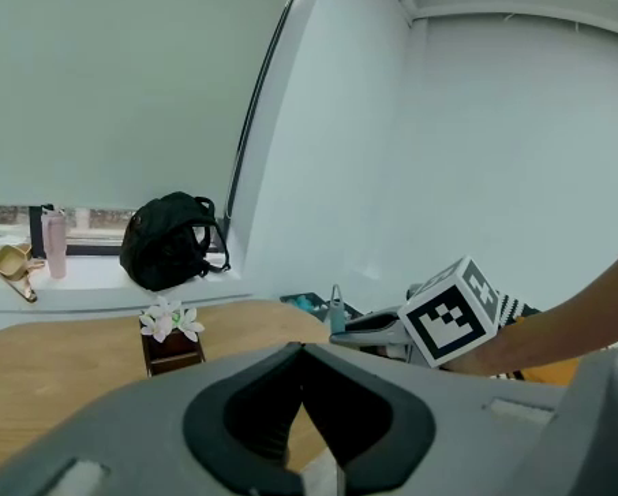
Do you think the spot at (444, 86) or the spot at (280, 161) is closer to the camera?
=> The spot at (280, 161).
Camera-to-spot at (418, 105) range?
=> 129.5 cm.
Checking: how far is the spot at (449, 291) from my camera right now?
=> 14.9 cm.
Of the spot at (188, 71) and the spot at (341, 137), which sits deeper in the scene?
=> The spot at (341, 137).
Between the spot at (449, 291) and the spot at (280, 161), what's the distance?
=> 88.0 cm.
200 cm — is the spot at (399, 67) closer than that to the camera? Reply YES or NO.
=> YES.
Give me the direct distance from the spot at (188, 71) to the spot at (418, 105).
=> 153.1 cm.
